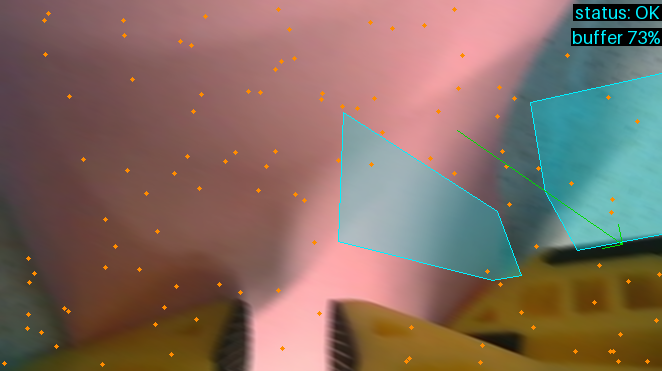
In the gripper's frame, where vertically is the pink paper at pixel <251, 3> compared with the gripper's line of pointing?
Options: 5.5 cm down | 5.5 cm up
5.5 cm up
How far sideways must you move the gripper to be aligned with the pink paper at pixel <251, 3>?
0.5 cm left.
